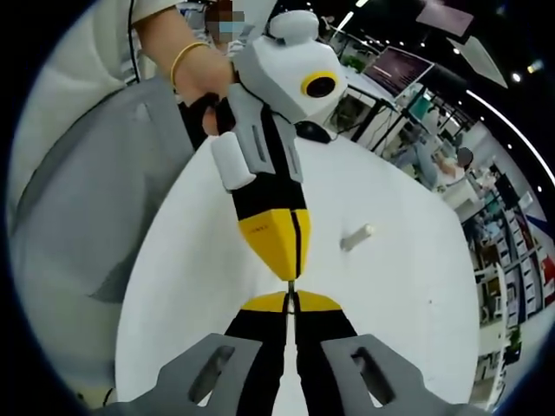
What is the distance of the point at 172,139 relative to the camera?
0.809 ft

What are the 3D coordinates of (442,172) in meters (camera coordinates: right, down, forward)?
(1.788, -0.436, 1.515)

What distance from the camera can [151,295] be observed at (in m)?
0.160

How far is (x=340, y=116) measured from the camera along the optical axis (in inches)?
91.55

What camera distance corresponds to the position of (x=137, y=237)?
20.9 cm

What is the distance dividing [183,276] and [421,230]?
22.95 inches

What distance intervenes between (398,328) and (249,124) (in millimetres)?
388

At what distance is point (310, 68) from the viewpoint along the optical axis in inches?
3.56

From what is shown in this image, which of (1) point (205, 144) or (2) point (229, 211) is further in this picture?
(1) point (205, 144)

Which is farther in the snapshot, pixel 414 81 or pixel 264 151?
pixel 414 81

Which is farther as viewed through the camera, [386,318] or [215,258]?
[386,318]

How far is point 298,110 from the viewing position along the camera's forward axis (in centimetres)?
13.5

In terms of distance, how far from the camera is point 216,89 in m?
0.106

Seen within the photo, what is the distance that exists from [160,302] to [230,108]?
0.715 feet

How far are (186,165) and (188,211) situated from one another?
10.4 centimetres

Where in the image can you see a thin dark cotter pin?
(292, 287)

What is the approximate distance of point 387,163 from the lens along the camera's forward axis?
0.573 m

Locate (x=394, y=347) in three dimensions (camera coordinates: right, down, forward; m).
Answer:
(0.195, 0.249, 0.222)
